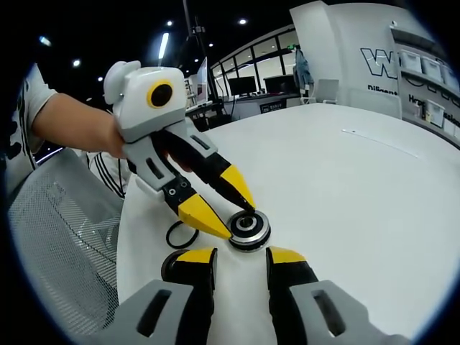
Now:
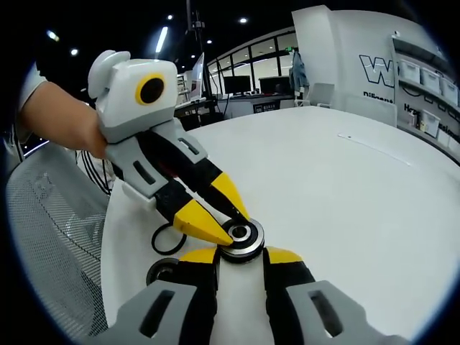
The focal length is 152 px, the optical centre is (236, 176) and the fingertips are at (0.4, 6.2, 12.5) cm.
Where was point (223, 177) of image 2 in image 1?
[232, 169]
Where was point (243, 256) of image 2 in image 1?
[250, 244]
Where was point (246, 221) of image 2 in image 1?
[252, 210]
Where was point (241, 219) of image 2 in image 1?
[248, 208]
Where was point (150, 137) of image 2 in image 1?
[164, 136]
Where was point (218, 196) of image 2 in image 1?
[226, 186]
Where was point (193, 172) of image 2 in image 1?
[205, 166]
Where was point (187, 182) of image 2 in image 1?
[200, 174]
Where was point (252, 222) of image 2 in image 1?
[258, 213]
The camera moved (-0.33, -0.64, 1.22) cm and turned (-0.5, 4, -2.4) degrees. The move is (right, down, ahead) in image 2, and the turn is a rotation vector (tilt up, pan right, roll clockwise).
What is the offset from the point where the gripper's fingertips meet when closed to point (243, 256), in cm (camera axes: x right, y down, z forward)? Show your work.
Same point in image 1: (250, 244)
Lens distortion: too large to triangulate
Depth by eye ≈ 11.1 cm
Right of the camera ≈ 0.6 cm
Down from the camera ≈ 6.4 cm
Offset = (right, down, depth) − fingertips = (0.6, 6.4, 11.1) − (0.4, 6.2, 12.5) = (0.2, 0.2, -1.4) cm
Between the fingers? yes
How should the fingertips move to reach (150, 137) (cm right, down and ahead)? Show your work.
Same point in image 1: (164, 136)
Lens distortion: too large to triangulate
Depth by eye ≈ 13.1 cm
Right of the camera ≈ -8.5 cm
Down from the camera ≈ -3.9 cm
Offset = (right, down, depth) − fingertips = (-8.5, -3.9, 13.1) − (0.4, 6.2, 12.5) = (-8.9, -10.1, 0.6) cm
Between the fingers? no
